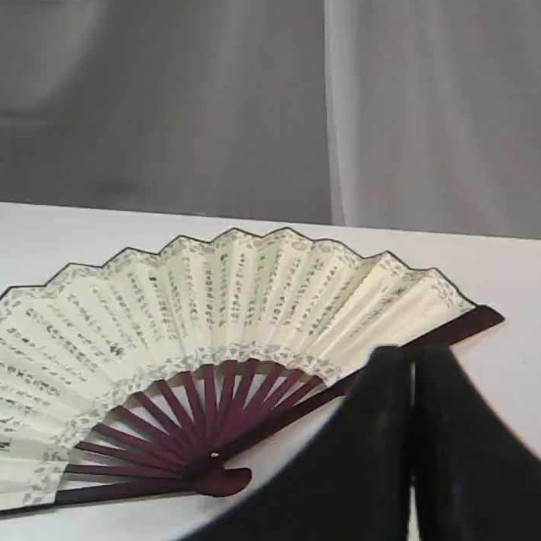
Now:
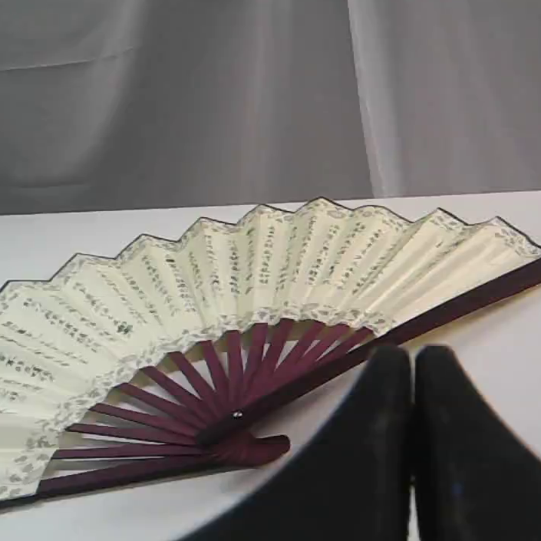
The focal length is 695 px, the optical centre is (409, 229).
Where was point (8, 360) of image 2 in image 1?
[19, 372]
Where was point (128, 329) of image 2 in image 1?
[119, 351]
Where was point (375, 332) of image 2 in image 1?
[325, 382]
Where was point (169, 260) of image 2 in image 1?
[152, 278]
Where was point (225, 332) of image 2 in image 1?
[202, 365]
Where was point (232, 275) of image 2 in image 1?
[208, 304]
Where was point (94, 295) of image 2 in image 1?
[87, 310]
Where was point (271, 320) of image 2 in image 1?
[240, 357]
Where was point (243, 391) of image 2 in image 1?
[217, 428]
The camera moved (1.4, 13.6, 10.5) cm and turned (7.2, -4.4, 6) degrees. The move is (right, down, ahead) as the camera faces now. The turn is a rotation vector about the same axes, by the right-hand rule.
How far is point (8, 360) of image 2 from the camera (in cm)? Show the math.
Same point in image 1: (19, 372)
Lens distortion: small
With the camera's turn undone = (19, 372) rotated by (-7.2, 4.4, -6) degrees = (95, 496)
Disparity in y = 496 - 360 = 136 px
Pixels from centre = 496 - 229 = 267 px
Depth = (focal length · move down - pixels from centre · move ahead) / disparity = (695 · 13.6 - 267 · 10.5) / 136 = (9452 - 2803.5) / 136 = 6648.5 / 136 = 48.9 cm
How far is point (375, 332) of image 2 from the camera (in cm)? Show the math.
Same point in image 1: (325, 382)
Lens distortion: small
With the camera's turn undone = (325, 382) rotated by (-7.2, 4.4, -6) degrees = (398, 481)
Disparity in y = 481 - 332 = 149 px
Pixels from centre = 481 - 229 = 252 px
Depth = (focal length · move down - pixels from centre · move ahead) / disparity = (695 · 13.6 - 252 · 10.5) / 149 = (9452 - 2646) / 149 = 6806 / 149 = 45.7 cm
